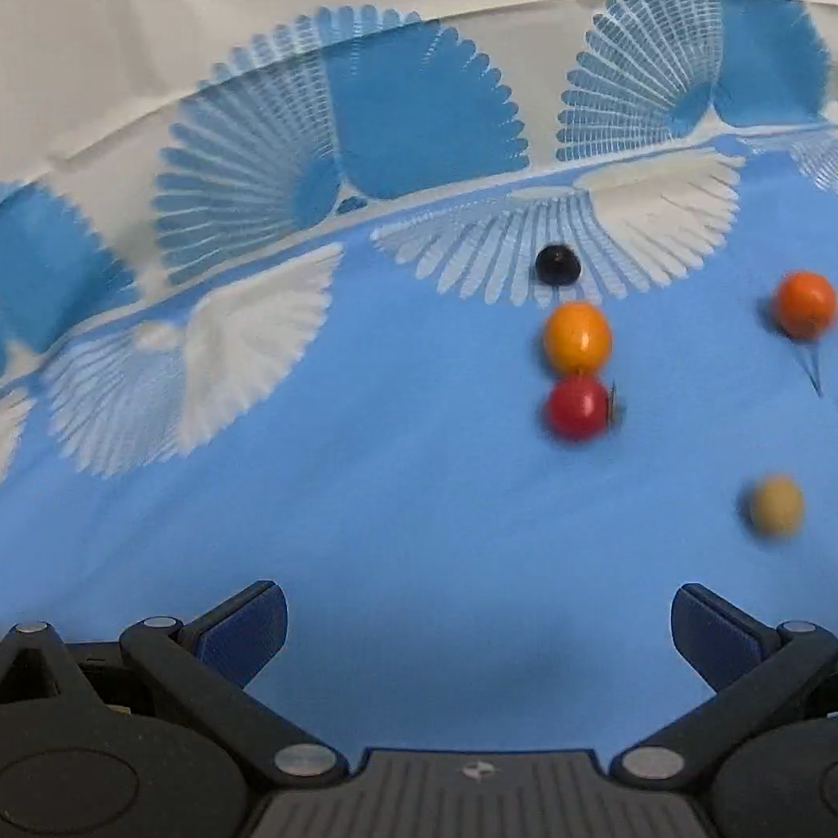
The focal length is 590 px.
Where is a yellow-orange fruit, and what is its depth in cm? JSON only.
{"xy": [576, 337], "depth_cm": 29.1}
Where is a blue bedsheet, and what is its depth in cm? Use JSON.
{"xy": [418, 517], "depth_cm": 27.9}
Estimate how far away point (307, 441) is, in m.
0.312
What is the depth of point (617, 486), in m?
0.272
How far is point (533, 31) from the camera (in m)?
0.332
